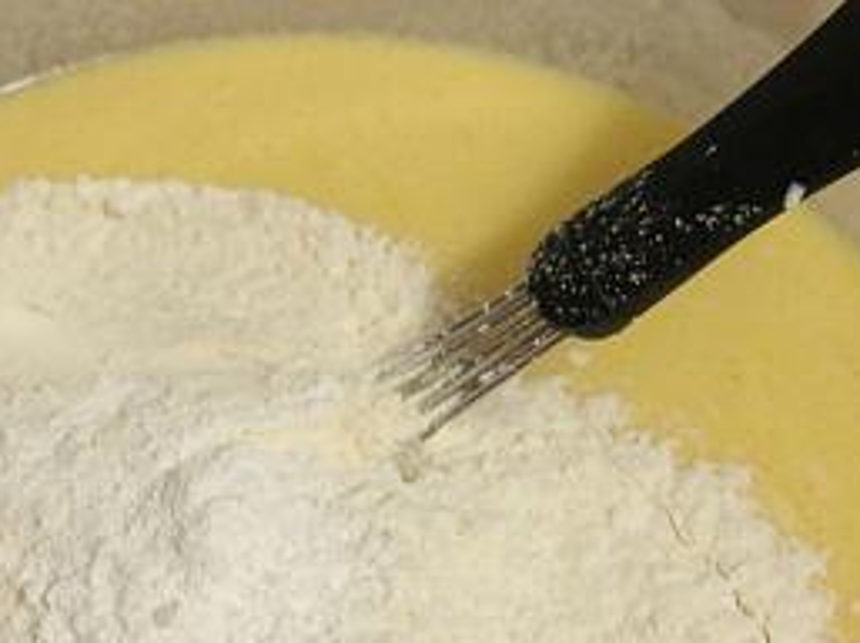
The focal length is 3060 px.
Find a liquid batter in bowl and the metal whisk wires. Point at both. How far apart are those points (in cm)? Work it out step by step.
Liquid batter in bowl: at (680, 380), depth ≈ 46.5 cm
Metal whisk wires: at (470, 360), depth ≈ 44.2 cm
Gap across the image ≈ 3.3 cm
Depth gap = 46.5 - 44.2 = 2.3 cm
Straight-line distance = sqrt(gap across the image^2 + depth gap^2) = sqrt(3.3^2 + 2.3^2) = 4.0 cm
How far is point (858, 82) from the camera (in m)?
0.404
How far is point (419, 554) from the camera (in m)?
0.421
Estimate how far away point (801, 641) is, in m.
0.430
